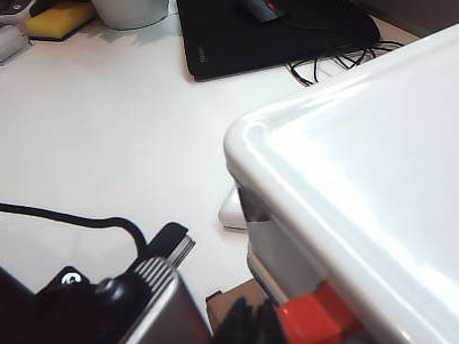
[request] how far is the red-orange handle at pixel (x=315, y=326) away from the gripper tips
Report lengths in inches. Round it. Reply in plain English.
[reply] Distance from the fingertips to the red-orange handle at pixel (x=315, y=326): 2 inches.
